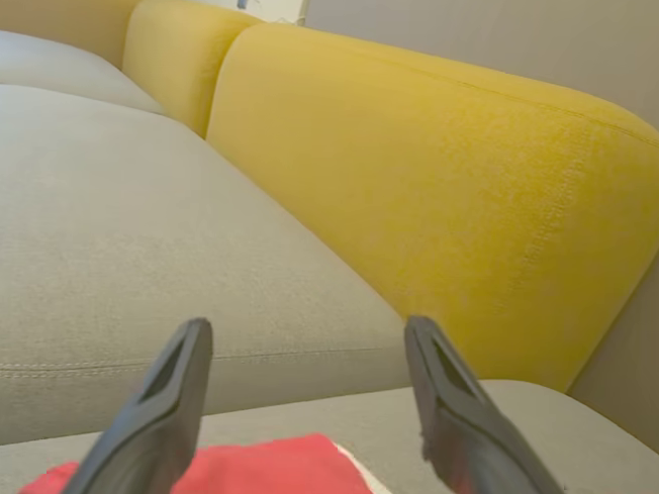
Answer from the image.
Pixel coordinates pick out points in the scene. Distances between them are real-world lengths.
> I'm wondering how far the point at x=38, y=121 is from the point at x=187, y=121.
~667 mm
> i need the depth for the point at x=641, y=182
~637 mm
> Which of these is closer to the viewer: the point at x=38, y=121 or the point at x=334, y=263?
the point at x=334, y=263
